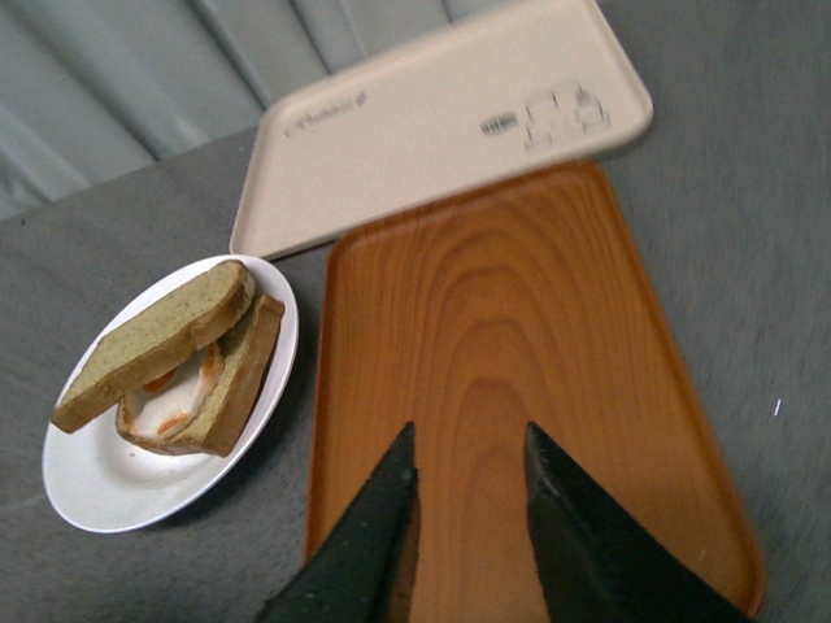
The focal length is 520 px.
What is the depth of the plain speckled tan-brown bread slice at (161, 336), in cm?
33.1
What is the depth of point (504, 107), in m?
0.463
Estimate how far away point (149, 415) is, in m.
0.343
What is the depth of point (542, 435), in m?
0.094
